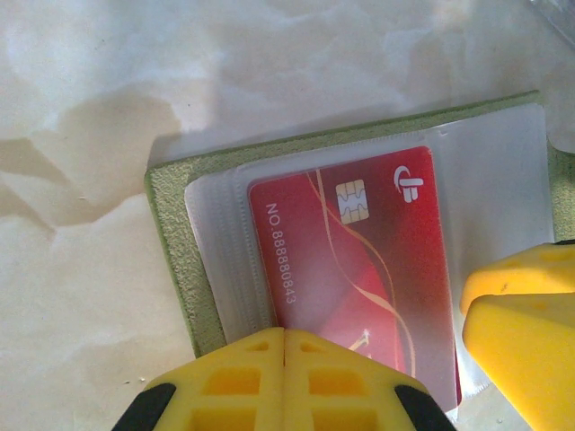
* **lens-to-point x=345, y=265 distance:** 9.5 centimeters
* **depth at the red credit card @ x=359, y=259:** 9.7 centimeters
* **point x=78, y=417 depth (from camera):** 8.1 centimeters
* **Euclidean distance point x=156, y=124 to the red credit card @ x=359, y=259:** 6.3 centimeters
